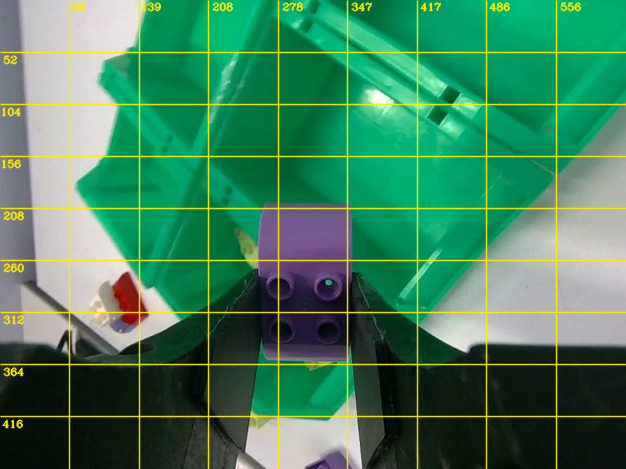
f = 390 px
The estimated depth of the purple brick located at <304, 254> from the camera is 133 mm.
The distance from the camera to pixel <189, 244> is 309 mm.
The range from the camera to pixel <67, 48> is 481 mm.
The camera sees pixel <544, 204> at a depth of 227 mm.
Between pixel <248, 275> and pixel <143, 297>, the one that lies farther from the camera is pixel <143, 297>.
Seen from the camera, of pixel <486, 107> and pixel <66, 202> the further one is pixel <66, 202>.
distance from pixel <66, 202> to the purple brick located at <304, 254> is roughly 557 mm
